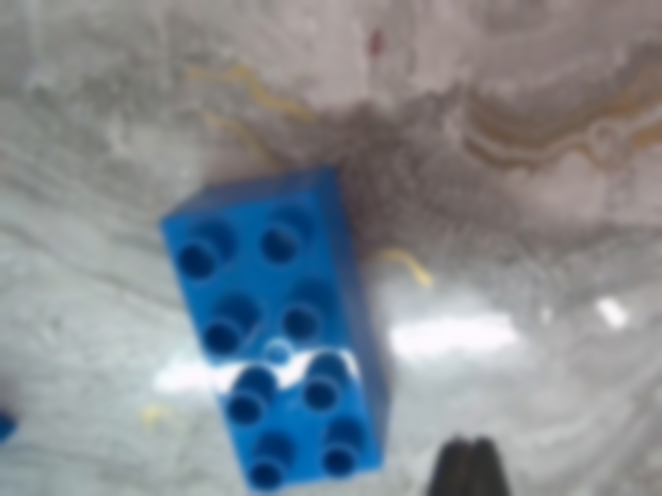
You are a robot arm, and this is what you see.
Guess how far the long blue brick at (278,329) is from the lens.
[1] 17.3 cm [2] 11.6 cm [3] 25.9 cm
[2]
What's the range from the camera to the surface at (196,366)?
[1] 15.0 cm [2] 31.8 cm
[1]
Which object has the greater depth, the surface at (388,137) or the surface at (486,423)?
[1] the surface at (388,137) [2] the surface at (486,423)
[2]
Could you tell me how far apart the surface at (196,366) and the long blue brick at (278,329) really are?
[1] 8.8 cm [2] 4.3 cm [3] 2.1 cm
[2]
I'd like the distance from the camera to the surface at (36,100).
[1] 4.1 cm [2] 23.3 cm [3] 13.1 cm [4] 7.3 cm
[3]
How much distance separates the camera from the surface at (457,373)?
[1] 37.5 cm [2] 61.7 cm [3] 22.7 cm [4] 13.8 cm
[4]
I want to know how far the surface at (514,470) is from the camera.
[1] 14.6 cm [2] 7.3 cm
[1]
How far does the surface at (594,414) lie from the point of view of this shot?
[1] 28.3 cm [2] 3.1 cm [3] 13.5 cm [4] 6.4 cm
[3]
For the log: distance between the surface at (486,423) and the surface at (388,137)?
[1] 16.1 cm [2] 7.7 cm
[2]
